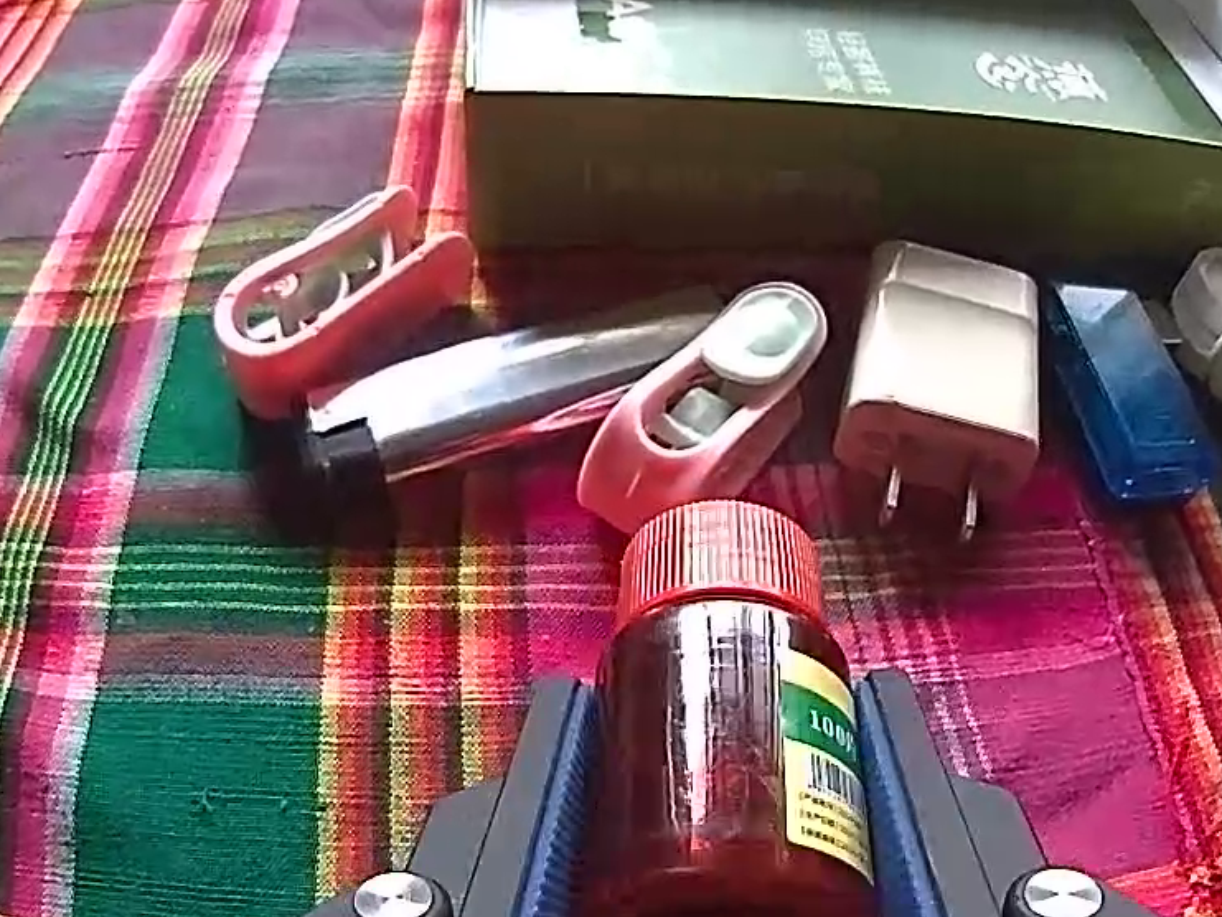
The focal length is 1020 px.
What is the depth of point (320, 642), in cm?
14.1
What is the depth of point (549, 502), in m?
0.16
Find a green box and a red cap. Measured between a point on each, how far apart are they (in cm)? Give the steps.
Green box: pixel (711, 38), depth ≈ 25.0 cm
Red cap: pixel (701, 553), depth ≈ 12.2 cm
Gap in the image plane ≈ 11.8 cm
Depth gap = 25.0 − 12.2 = 12.8 cm
Distance = √(gap in the image plane² + depth gap²) = √(11.8² + 12.8²) = 17.4 cm
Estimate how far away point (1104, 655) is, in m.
0.16
